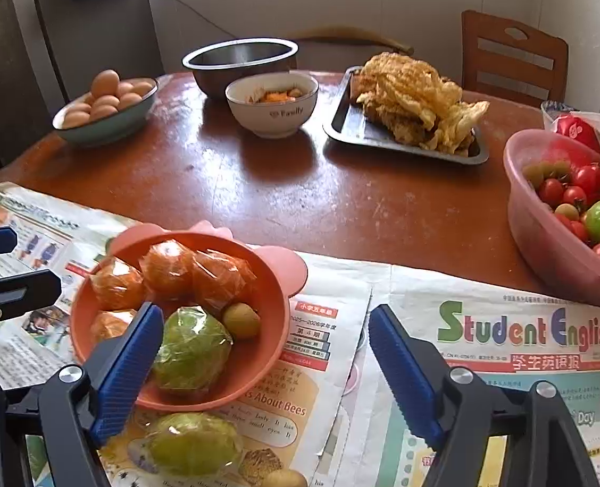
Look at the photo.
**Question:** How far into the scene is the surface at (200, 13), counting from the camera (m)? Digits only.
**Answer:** 0.970

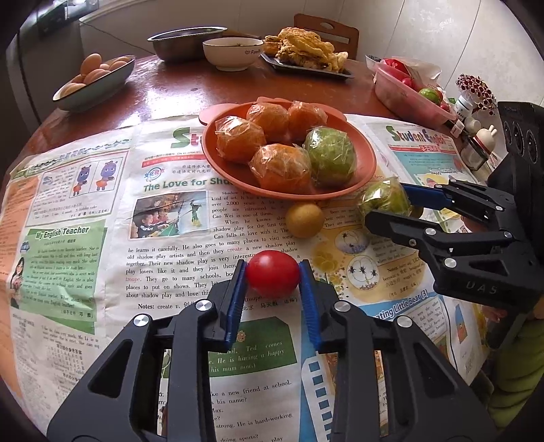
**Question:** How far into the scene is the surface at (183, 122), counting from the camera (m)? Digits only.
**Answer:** 0.199

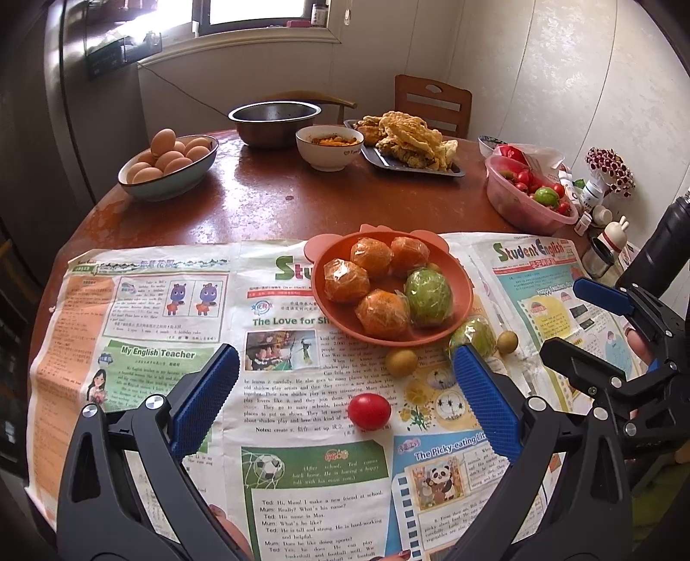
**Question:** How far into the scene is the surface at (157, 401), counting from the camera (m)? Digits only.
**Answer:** 0.062

